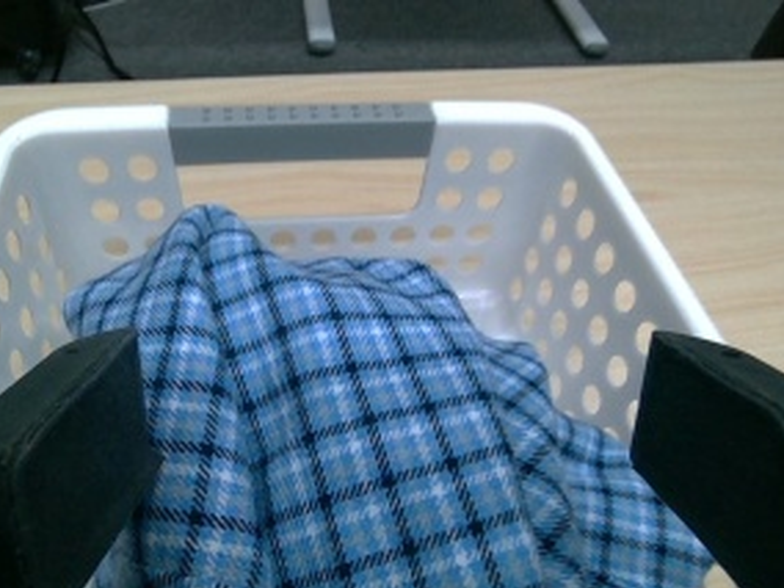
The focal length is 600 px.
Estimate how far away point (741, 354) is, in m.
0.09
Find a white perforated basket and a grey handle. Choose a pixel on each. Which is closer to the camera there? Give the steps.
White perforated basket: at (525, 224), depth ≈ 20.7 cm
Grey handle: at (227, 133), depth ≈ 17.6 cm
Depths: 17.6 < 20.7
Closer: grey handle
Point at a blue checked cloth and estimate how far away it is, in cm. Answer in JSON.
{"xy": [390, 517], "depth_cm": 9.5}
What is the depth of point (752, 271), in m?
0.26
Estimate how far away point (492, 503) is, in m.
0.09
